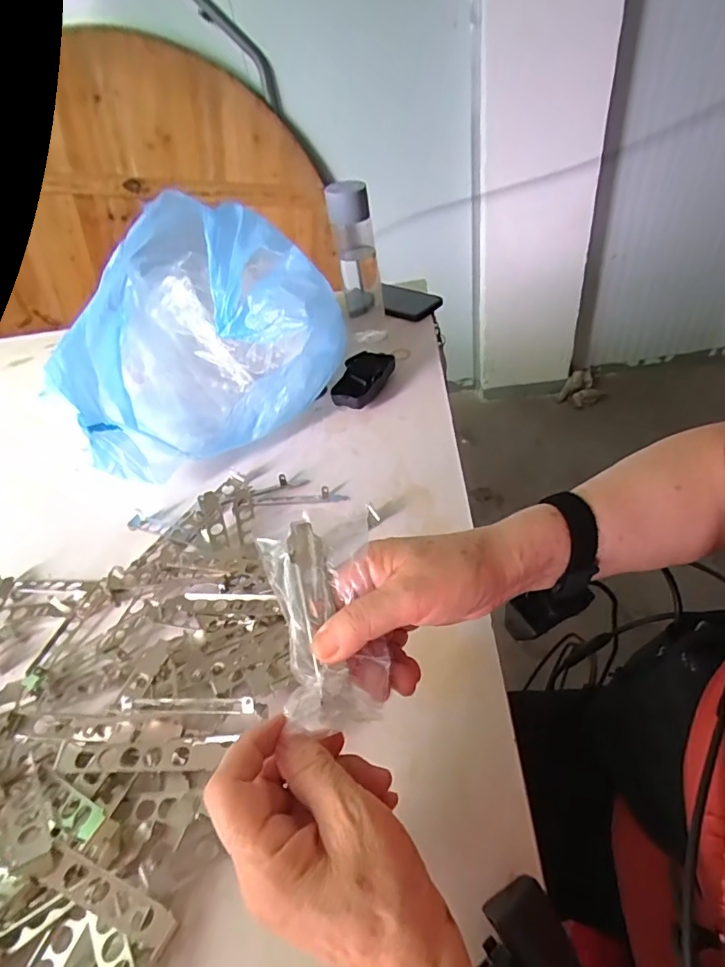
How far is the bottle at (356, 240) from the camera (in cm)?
71.5
